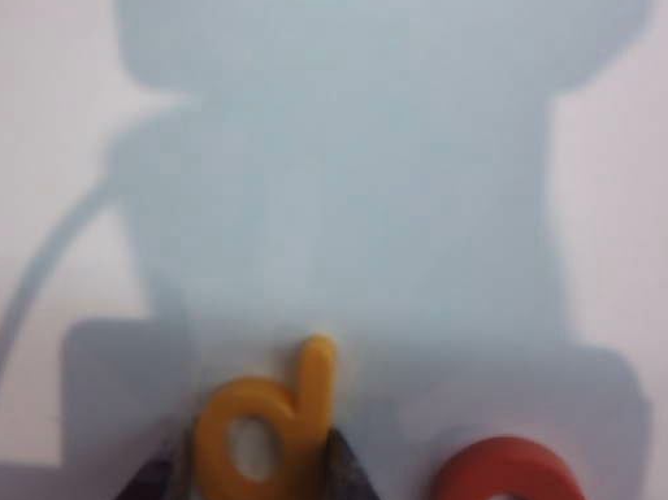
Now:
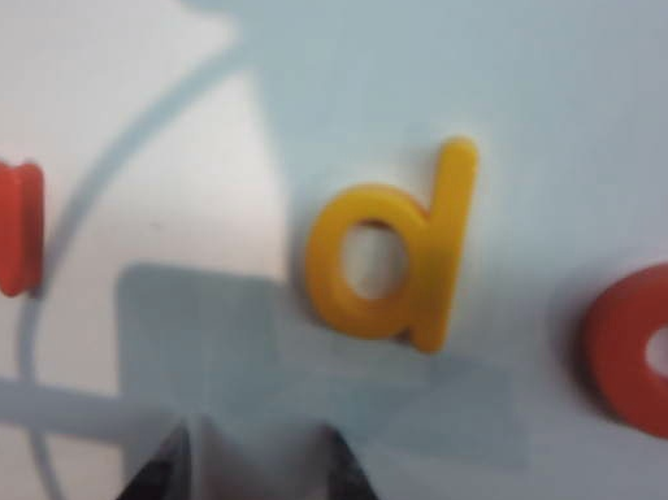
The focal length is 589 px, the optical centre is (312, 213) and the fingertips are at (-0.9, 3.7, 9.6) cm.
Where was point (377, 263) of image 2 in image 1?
[256, 449]
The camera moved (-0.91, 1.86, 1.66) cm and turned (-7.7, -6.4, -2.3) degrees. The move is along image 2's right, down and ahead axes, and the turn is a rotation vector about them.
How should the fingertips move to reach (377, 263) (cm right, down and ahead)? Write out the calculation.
Match in image 1: (256, 449)
Lens distortion: small
With the camera's turn undone = (256, 449) rotated by (7.7, 6.4, 2.3) degrees = (316, 359)
Disparity in y = 359 − 263 = 96 px
Pixels from centre = 359 − 213 = 146 px
Depth = (focal length × move down − pixels from centre × move ahead) ÷ disparity = (589 × 1.86 − 146 × 1.66) ÷ 96 = (1095.54 − 242.36) ÷ 96 = 853.18 ÷ 96 = 8.9 cm
Right of the camera = (x − centre x) × depth ÷ focal length = (377 − 312) × 8.9 ÷ 589 = 1.0 cm
Down from the camera = (y − centre y) × depth ÷ focal length = (263 − 213) × 8.9 ÷ 589 = 0.8 cm
Offset = (right, down, depth) − fingertips = (1.0, 0.8, 8.9) − (-0.9, 3.7, 9.6) = (1.9, -2.9, -0.7) cm
If I closed now, would that point be between the fingertips? no
